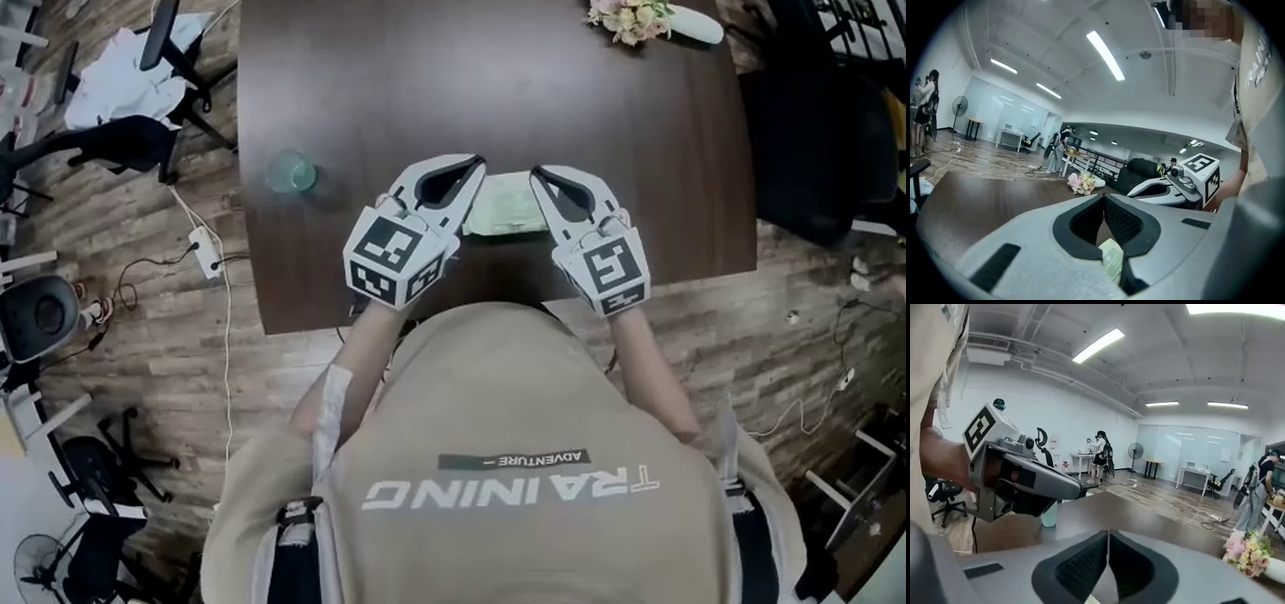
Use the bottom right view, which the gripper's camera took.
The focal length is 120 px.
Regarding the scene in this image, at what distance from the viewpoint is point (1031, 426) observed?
3020 mm

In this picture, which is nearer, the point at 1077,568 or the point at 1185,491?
the point at 1077,568

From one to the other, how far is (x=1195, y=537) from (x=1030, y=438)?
69.3 centimetres

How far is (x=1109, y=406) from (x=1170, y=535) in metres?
4.888

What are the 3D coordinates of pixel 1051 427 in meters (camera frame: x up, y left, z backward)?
(0.779, 1.318, -3.379)

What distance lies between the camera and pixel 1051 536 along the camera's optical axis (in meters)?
0.369

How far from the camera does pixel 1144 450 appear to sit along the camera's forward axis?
537.8cm

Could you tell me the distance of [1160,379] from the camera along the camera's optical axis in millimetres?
3599

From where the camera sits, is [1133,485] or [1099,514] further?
[1133,485]

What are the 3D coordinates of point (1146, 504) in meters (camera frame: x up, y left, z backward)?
(-1.081, -1.066, -2.304)

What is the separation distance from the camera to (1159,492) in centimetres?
305.2

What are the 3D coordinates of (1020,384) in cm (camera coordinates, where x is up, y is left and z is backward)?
(186.7, 200.0, -271.6)

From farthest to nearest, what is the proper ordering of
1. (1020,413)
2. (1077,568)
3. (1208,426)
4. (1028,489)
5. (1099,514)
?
1. (1208,426)
2. (1020,413)
3. (1099,514)
4. (1028,489)
5. (1077,568)

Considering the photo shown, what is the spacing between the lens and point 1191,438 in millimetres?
3873

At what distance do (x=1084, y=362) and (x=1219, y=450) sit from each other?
5323mm

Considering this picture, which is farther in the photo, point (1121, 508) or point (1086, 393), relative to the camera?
point (1086, 393)

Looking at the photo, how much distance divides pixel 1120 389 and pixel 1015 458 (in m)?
5.246

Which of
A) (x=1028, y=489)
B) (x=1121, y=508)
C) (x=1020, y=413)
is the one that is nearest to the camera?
(x=1028, y=489)

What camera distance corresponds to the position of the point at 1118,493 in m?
2.797

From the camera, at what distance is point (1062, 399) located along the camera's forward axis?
3511 millimetres

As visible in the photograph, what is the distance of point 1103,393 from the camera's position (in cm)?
377.1

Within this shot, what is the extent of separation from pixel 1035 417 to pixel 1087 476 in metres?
2.349

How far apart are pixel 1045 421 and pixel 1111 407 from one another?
2713 mm
